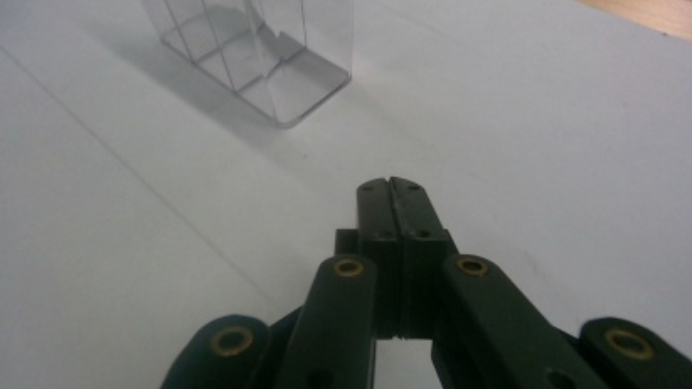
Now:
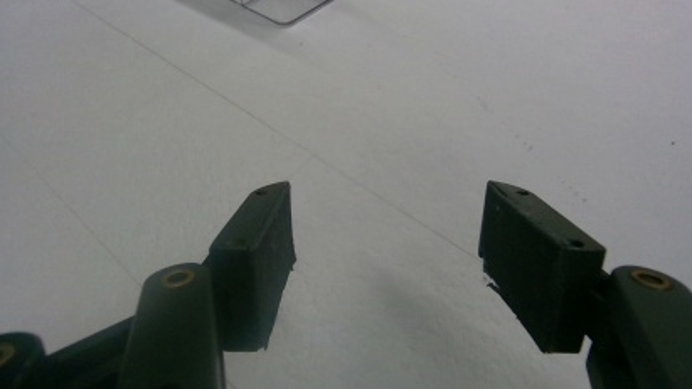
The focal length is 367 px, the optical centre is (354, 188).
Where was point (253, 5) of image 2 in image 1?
[248, 94]
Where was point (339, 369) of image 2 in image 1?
out of view
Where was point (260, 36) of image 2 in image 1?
[255, 141]
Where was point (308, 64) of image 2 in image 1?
[315, 190]
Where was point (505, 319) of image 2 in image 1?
out of view
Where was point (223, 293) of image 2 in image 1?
on the gripper
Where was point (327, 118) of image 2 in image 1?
hidden
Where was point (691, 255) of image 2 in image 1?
out of view
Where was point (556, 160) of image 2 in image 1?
hidden
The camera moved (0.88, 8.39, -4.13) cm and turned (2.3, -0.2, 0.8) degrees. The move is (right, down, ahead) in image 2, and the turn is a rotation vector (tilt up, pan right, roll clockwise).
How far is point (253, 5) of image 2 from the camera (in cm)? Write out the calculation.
Match in image 1: (248, 94)
Lens distortion: small
Without the rotation = (248, 94) rotated by (-2.3, 0.2, -0.8) degrees = (249, 111)
Shift in y = 111 - 5 = 106 px
Pixels from centre = 111 - 188 = -77 px
Depth = (focal length × move down - pixels from centre × move ahead) / shift = (367 × 8.39 - (-77) × (-4.13)) / 106 = (3079.13 - 318.01) / 106 = 2761.12 / 106 = 26.0 cm
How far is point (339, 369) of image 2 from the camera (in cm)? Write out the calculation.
Match in image 1: out of view, so can't triangulate
Estimated depth ≈ 12.8 cm
